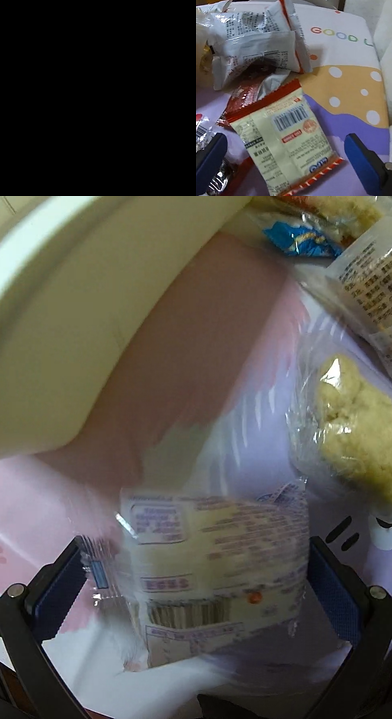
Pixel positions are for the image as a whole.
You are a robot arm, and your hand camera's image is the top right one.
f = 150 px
range to the red-edged cracker packet at (290, 141) - 11.2 cm
shallower of the point at (335, 5) and the point at (240, 63) - The point at (240, 63)
deeper of the point at (346, 125) and the point at (273, 178) - The point at (346, 125)
Euclidean the point at (321, 104)–the red-edged cracker packet at (290, 141) - 6.4 cm
extra depth of the point at (233, 140) over the point at (254, 137) - 2.7 cm
estimated 3D distance, the point at (346, 125) to the point at (335, 5) - 53.9 cm
distance the point at (273, 178) to the point at (254, 137) - 3.5 cm
